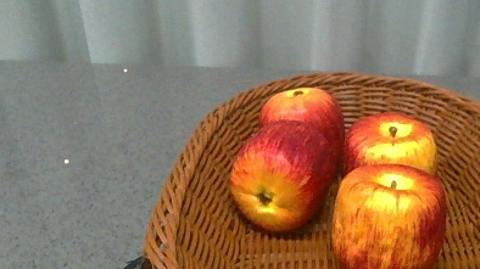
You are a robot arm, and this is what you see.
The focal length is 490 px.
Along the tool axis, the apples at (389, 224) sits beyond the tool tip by 13 centimetres.
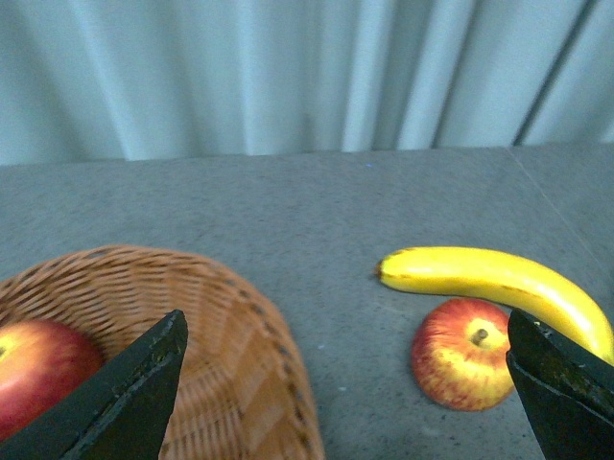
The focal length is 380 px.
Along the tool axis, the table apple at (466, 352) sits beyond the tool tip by 9 centimetres.
